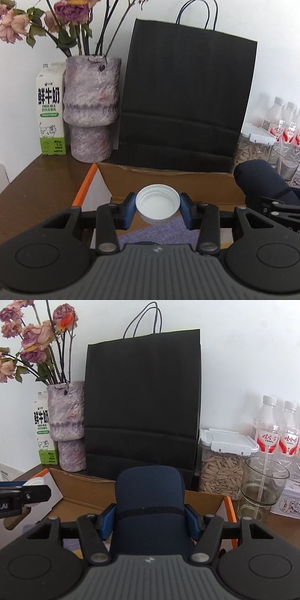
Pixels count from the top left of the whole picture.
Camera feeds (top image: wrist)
> How wide is the white screw cap at x=158, y=204 where the fingers would close on it? Report lengths in cm.
3.5 cm
> Ranking the white screw cap at x=158, y=204 and the black paper bag at x=183, y=99 by distance from the camera, which comes out farther?
The black paper bag
> From where the camera stands, is the milk carton at x=50, y=108 or the purple cloth at x=160, y=232 closer?
The purple cloth
